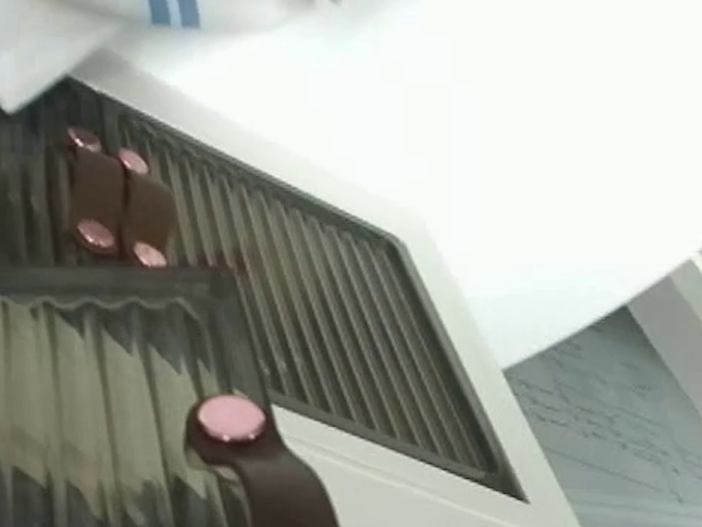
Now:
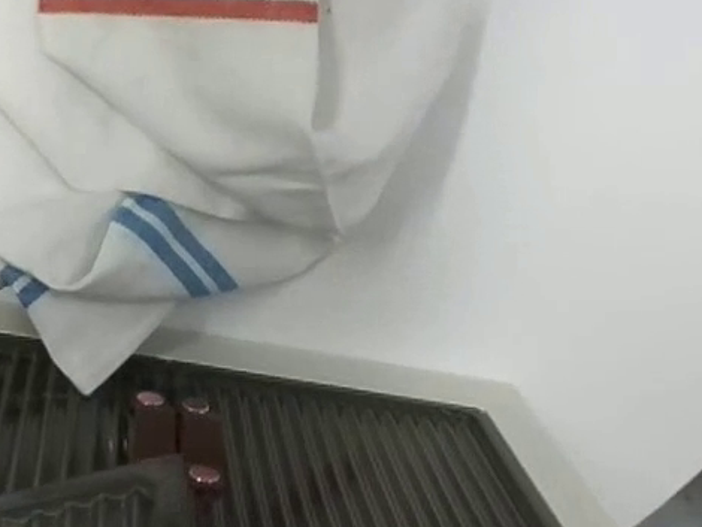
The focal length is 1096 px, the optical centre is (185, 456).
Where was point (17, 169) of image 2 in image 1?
out of view
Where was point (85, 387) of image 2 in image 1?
[8, 102]
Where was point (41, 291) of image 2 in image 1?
out of view
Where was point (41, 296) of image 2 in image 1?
out of view
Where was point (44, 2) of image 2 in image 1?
out of view
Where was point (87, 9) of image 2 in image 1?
out of view
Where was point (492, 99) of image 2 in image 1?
out of view
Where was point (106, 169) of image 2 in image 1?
out of view
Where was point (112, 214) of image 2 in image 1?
out of view
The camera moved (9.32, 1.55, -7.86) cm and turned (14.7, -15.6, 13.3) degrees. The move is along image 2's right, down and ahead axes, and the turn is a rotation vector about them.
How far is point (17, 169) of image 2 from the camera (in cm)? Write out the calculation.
In image 1: out of view, so can't triangulate
Estimated depth ~ 57.8 cm
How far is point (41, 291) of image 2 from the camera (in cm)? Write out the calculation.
In image 1: out of view, so can't triangulate
Estimated depth ~ 58.5 cm
